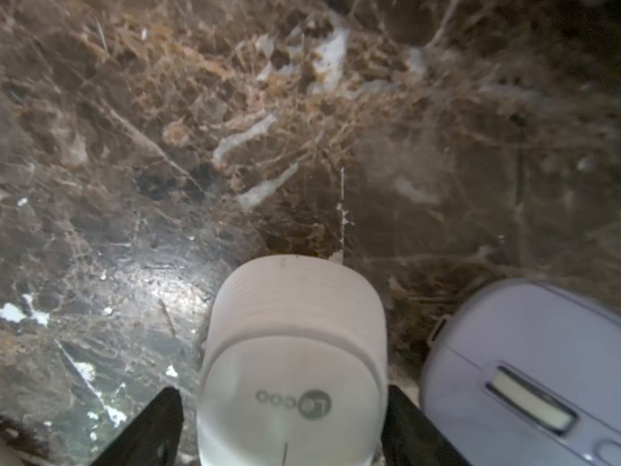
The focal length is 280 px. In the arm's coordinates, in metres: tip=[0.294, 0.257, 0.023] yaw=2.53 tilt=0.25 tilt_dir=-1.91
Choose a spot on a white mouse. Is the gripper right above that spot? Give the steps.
White mouse: at (292, 361)
Spot straight below the gripper: (281, 402)
Error right in the picture ≈ 0.004 m
Error up in the picture ≈ 0.026 m
Picture right, in the arm's axes = (cos(yaw), sin(yaw)) = (cos(2.53), sin(2.53)) = (-0.819, 0.574)
Picture up, in the arm's axes = (-sin(yaw), cos(yaw)) = (-0.574, -0.819)
Move = error right × picture right + error up × picture up = 0.004 × (-0.819, 0.574) + 0.026 × (-0.574, -0.819) = (-0.018, -0.019) m
Goal = tip + move = (0.294, 0.257) + (-0.018, -0.019) = (0.276, 0.238) m
Distance to move = √((-0.018)² + (-0.019)²) = 0.026 m
Lined up (within 0.02 m)? 0.026 ≥ 0.02, so no
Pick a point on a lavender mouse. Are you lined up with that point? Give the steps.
Lavender mouse: at (545, 383)
Spot straight below the gripper: (281, 402)
Error right in the picture ≈ 0.069 m
Error up in the picture ≈ 0.022 m
Picture right, in the arm's axes = (cos(yaw), sin(yaw)) = (cos(2.53), sin(2.53)) = (-0.819, 0.574)
Picture up, in the arm's axes = (-sin(yaw), cos(yaw)) = (-0.574, -0.819)
Move = error right × picture right + error up × picture up = 0.069 × (-0.819, 0.574) + 0.022 × (-0.574, -0.819) = (-0.069, 0.022) m
Goal = tip + move = (0.294, 0.257) + (-0.069, 0.022) = (0.225, 0.279) m
Distance to move = √((-0.069)² + 0.022²) = 0.072 m
Lined up (within 0.02 m)? 0.072 ≥ 0.02, so no
